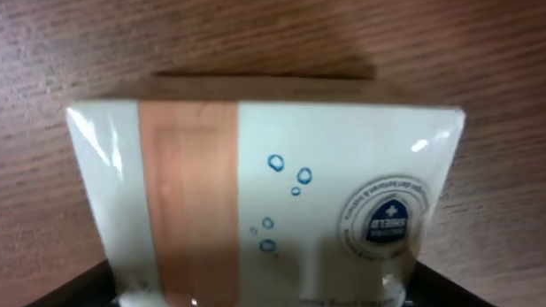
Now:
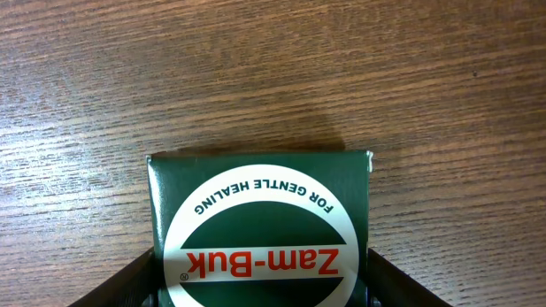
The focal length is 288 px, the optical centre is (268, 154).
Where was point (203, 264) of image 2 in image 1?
moved
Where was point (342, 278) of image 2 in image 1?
moved
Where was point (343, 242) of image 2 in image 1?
moved
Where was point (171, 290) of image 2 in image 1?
moved
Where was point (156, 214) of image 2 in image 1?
moved
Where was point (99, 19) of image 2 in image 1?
out of view
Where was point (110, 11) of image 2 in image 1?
out of view
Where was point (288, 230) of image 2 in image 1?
moved
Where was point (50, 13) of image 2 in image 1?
out of view
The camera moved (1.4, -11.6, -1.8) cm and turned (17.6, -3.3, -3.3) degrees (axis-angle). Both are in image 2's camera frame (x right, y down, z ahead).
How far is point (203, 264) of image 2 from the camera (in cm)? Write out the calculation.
Same point in image 1: it moved, so can't triangulate
Estimated depth ≈ 8.1 cm
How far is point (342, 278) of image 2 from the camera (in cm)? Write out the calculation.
Same point in image 1: it moved, so can't triangulate
Estimated depth ≈ 8.3 cm
